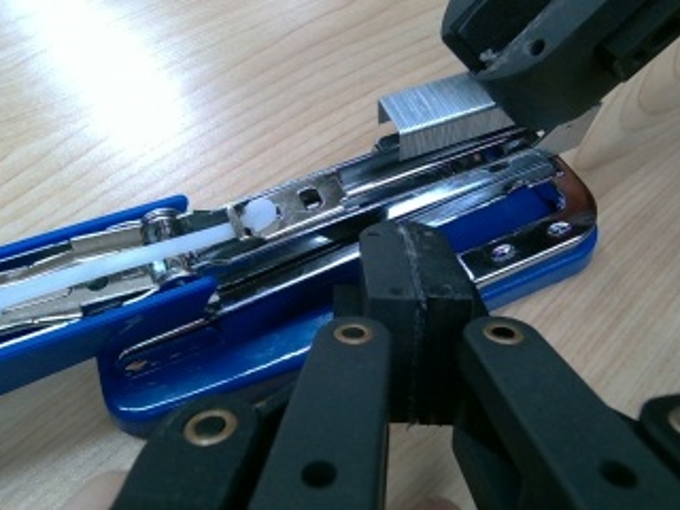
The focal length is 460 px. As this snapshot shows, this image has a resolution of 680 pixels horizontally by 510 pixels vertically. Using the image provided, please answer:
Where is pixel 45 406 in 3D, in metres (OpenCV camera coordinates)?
(-0.069, 0.035, 0.109)

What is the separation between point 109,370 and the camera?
10.2 cm

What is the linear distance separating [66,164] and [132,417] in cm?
9.6

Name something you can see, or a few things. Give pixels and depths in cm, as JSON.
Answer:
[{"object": "stapler", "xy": [349, 213], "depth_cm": 10.4}]

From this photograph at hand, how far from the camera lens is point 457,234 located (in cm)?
11.5

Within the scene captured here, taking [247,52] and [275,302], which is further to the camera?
[247,52]

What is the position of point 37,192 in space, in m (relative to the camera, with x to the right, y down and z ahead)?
(-0.095, -0.020, 0.146)

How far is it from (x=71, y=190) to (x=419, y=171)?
0.11 m

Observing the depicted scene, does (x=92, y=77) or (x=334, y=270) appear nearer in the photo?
(x=334, y=270)

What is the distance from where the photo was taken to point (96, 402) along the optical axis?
0.11 meters

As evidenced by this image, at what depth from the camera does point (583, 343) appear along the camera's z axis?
0.12m

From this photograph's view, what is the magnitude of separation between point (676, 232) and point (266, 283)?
0.409 ft

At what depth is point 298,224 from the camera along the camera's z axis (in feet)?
0.33

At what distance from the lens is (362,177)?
0.11 meters

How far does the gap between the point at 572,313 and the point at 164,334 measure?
0.338 ft

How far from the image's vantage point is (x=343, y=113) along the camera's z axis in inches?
6.57

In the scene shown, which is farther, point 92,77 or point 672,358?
point 92,77

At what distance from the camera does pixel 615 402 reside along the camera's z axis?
109 millimetres
